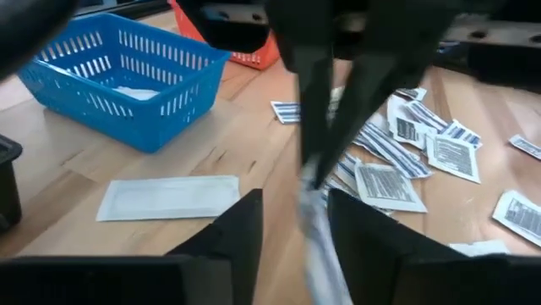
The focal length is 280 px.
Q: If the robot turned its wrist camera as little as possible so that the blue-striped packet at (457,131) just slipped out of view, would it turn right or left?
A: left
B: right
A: A
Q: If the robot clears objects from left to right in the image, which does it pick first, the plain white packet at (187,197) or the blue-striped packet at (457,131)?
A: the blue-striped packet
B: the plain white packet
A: B
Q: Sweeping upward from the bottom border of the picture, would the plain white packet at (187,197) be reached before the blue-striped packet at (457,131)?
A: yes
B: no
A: A
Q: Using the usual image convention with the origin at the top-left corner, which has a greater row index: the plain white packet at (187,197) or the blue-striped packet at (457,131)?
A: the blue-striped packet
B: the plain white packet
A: B
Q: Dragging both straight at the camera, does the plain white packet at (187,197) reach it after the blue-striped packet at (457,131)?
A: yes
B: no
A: B
